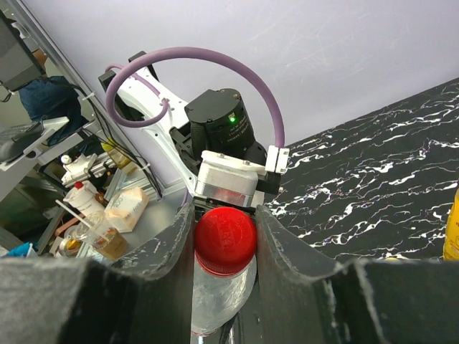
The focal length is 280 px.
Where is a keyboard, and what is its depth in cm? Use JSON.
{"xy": [16, 137], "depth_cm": 61.5}
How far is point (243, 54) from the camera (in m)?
0.75
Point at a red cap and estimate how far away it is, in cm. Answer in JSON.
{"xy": [225, 233], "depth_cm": 12.2}
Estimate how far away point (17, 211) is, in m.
2.71
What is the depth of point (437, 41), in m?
0.75
